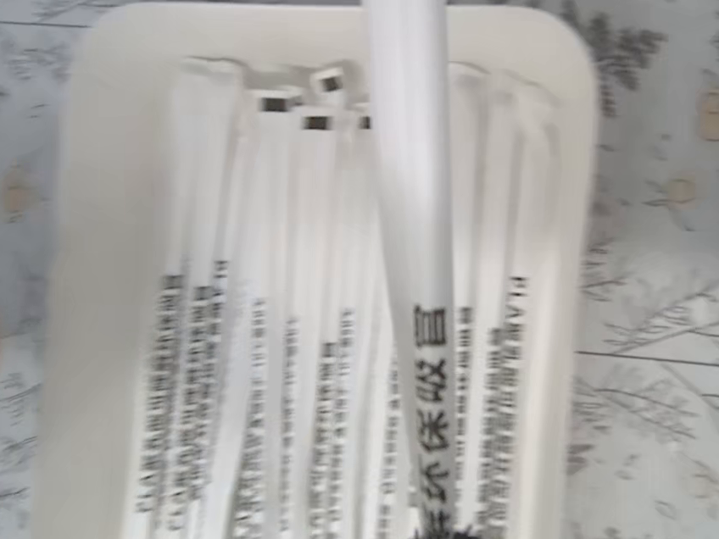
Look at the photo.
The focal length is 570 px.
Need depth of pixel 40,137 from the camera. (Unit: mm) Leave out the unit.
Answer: 279
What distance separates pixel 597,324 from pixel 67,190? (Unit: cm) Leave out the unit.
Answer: 19.7
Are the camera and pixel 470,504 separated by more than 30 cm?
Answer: Nope
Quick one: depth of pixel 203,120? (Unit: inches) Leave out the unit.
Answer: 9.4
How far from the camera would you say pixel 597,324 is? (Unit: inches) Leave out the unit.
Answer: 7.8
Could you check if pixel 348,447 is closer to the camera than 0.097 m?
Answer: Nope
